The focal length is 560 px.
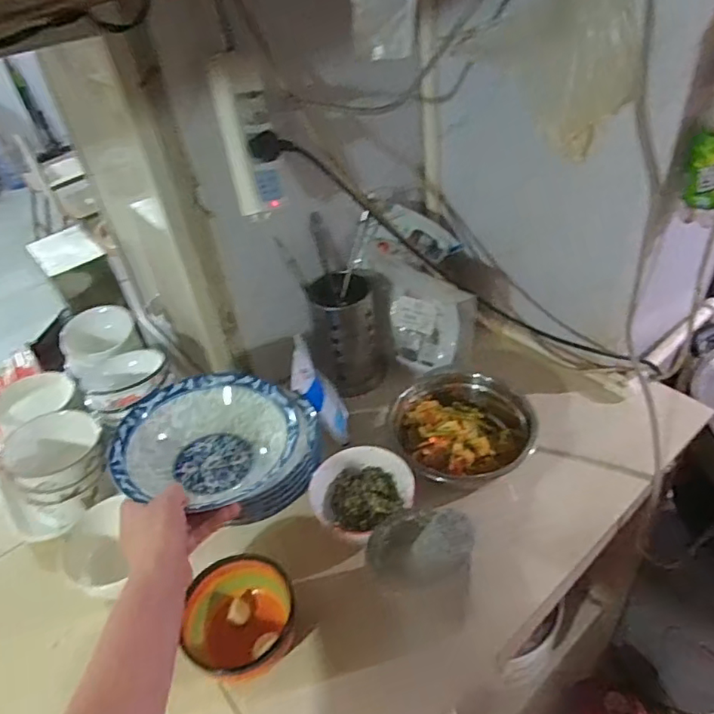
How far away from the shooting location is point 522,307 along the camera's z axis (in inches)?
37.05

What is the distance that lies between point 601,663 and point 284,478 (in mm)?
1046

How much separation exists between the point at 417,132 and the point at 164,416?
56.9 cm

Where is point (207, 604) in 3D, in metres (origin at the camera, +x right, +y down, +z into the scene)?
(-0.168, 0.278, 0.624)

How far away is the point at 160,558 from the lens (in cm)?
46.8

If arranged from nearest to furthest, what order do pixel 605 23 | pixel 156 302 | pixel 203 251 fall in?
pixel 605 23 → pixel 203 251 → pixel 156 302

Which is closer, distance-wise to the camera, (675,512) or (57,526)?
(57,526)

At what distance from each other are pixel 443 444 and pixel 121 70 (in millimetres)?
582

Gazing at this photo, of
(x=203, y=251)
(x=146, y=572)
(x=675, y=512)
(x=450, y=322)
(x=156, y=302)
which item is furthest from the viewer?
(x=675, y=512)

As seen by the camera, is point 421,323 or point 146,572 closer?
point 146,572

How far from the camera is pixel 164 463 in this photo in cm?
64.7

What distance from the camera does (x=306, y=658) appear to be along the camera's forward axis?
0.597 m

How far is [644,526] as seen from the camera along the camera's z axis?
1209mm

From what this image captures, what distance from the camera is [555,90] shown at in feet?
2.174

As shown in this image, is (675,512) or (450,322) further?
(675,512)

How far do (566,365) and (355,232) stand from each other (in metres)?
0.391

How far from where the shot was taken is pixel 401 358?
2.974 ft

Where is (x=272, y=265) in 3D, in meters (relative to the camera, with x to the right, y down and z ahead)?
(-0.119, -0.129, 0.779)

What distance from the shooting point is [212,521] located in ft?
1.846

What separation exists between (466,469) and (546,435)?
0.175m

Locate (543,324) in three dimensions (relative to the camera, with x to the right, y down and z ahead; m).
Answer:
(0.310, -0.055, 0.922)

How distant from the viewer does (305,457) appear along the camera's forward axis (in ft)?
2.281

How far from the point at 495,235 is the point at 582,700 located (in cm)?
87.0
